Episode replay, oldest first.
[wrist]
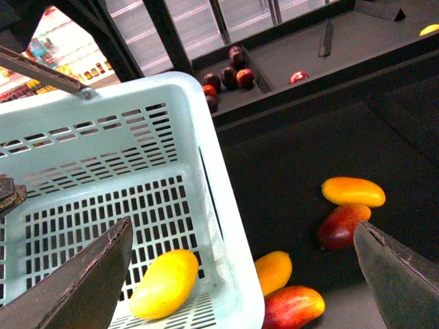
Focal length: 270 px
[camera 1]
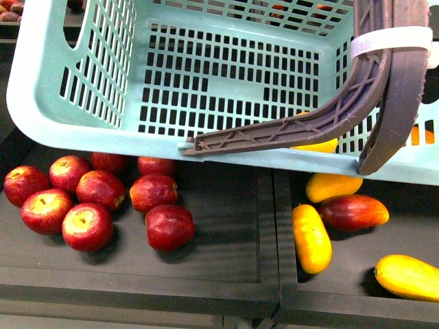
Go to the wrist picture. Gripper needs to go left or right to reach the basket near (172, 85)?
left
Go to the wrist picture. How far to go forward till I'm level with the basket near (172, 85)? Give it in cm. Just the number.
24
